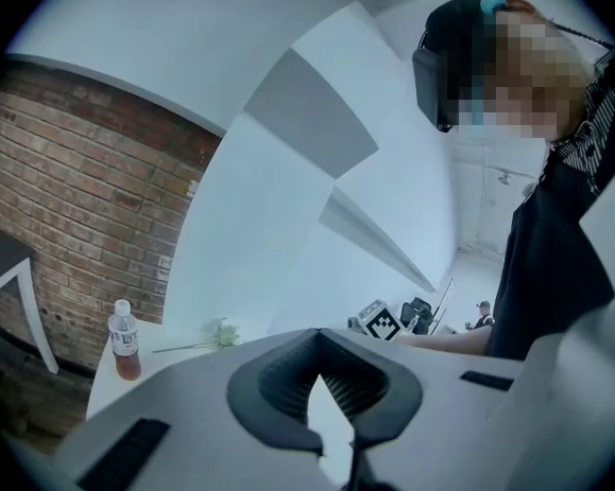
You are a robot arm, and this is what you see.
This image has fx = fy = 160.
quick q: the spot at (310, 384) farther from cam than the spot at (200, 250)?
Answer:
Nope
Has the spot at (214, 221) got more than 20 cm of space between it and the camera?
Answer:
Yep
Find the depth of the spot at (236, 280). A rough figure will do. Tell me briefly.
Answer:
Looks like 50 cm.
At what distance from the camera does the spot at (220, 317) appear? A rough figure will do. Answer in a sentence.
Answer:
It's about 48 cm away.
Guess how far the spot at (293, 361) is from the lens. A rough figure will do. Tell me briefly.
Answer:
Roughly 7 cm from the viewpoint.
